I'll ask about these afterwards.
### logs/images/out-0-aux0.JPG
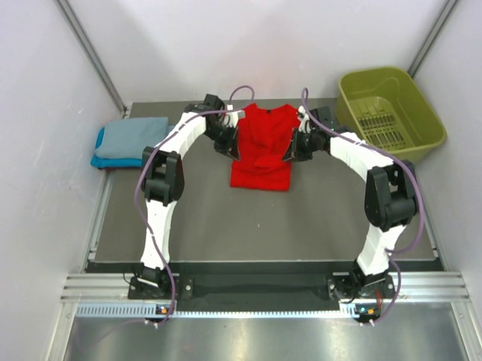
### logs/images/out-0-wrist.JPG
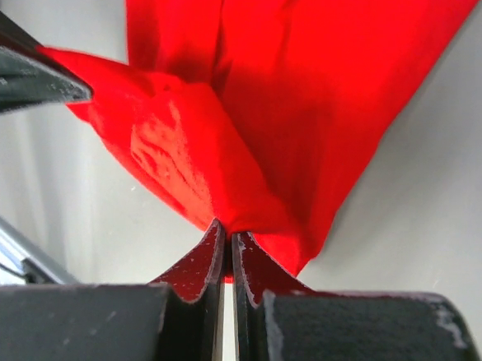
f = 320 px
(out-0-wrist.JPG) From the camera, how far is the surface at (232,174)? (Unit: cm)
Somewhere near 15.2 centimeters.
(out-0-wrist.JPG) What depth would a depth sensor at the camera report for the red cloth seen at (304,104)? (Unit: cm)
It's 20.3 centimeters away.
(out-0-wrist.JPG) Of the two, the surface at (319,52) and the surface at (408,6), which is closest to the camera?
That would be the surface at (408,6).
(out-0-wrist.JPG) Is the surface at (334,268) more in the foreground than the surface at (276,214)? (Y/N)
N
